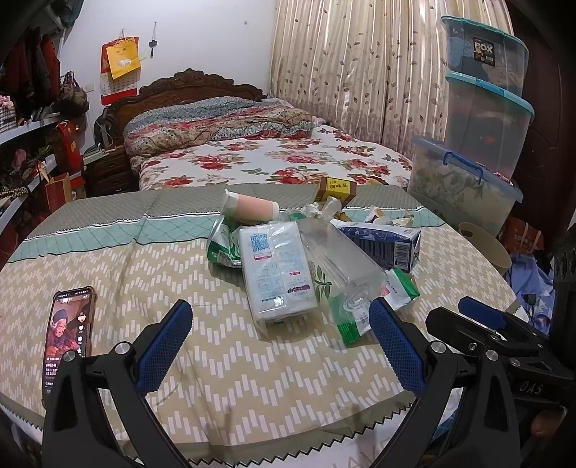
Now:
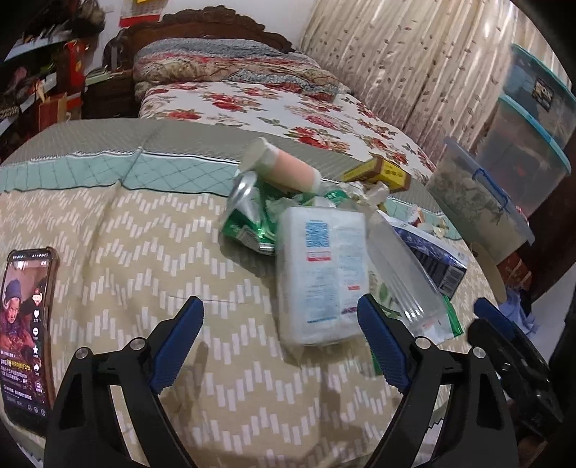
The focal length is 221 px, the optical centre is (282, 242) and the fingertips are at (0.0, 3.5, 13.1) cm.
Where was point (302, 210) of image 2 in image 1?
[247, 229]
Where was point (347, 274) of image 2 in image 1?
[288, 265]
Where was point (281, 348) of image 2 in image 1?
[256, 330]
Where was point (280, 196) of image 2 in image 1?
[241, 225]
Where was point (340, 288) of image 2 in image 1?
[282, 275]
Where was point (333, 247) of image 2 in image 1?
[272, 248]
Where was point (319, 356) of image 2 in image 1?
[288, 335]
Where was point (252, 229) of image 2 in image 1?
[225, 252]
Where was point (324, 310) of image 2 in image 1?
[272, 291]
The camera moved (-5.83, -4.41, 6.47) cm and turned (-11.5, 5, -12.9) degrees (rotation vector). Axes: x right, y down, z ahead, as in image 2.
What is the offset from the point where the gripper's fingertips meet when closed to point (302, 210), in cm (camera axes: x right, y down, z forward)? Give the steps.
Match in image 1: (247, 229)
Lens distortion: small
With the camera's turn undone = (247, 229) rotated by (11.5, -5, 12.9) degrees = (235, 173)
Disparity in x = 235 - 302 = -67 px
Pixels from centre = 235 - 282 = -47 px
Depth = (focal length × move right - pixels from centre × move ahead) / disparity = (221 × (-5.83) - (-47) × 6.47) / (-67) = (-1288.43 - (-304.09)) / (-67) = -984.34 / (-67) = 14.7 cm
Right of the camera = (x - centre x) × depth / focal length = (302 - 282) × 14.7 / 221 = 1.3 cm
Down from the camera = (y - centre y) × depth / focal length = (210 - 242) × 14.7 / 221 = -2.1 cm
From the fingertips = (right, down, depth) - fingertips = (1.3, -2.1, 14.7) - (0.0, 3.5, 13.1) = (1.3, -5.6, 1.6) cm
Is that point where the fingertips would close? no
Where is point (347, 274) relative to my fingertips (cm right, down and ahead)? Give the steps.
Match in image 1: (288, 265)
Lens distortion: small
With the camera's turn undone = (288, 265) rotated by (11.5, -5, 12.9) degrees = (268, 219)
Disparity in x = 268 - 347 = -79 px
Pixels from centre = 268 - 282 = -14 px
Depth = (focal length × move right - pixels from centre × move ahead) / disparity = (221 × (-5.83) - (-14) × 6.47) / (-79) = (-1288.43 - (-90.58)) / (-79) = -1197.85 / (-79) = 15.2 cm
Right of the camera ≈ 4.6 cm
Down from the camera ≈ 2.3 cm
From the fingertips = (right, down, depth) - fingertips = (4.6, 2.3, 15.2) - (0.0, 3.5, 13.1) = (4.6, -1.2, 2.1) cm
Is that point where the fingertips would close? no
